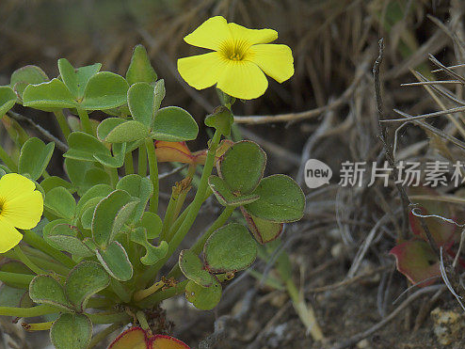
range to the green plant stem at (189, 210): 271 millimetres.
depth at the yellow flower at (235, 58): 258 millimetres.
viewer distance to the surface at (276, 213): 264 millimetres.
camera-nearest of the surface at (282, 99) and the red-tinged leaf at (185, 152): The red-tinged leaf at (185, 152).
